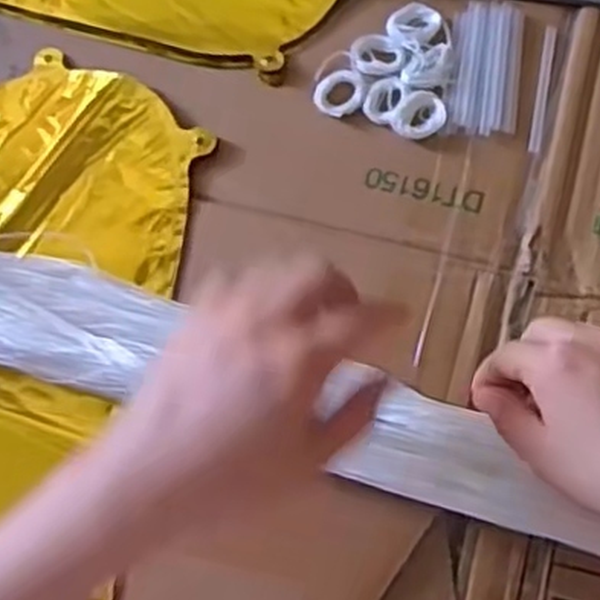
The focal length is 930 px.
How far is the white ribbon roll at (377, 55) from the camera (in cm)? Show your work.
Opposite edges: (348, 55), (406, 55)
True size ~ 3.2 cm
Apparent size = 406 - 348 = 58 px
Depth = focal length * true size / apparent size = 930 * 3.2 / 58 = 51.3 cm
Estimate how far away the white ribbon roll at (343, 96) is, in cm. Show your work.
Opposite edges: (312, 93), (366, 92)
True size ~ 2.9 cm
Apparent size = sqrt((366 - 312)**2 + (93 - 92)**2) = 54 px
Depth = focal length * true size / apparent size = 930 * 2.9 / 54 = 49.9 cm
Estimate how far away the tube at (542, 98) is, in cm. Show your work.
Opposite edges: (553, 26), (534, 155)
True size ~ 7.1 cm
Apparent size = sqrt((553 - 534)**2 + (155 - 26)**2) = 130 px
Depth = focal length * true size / apparent size = 930 * 7.1 / 130 = 50.8 cm
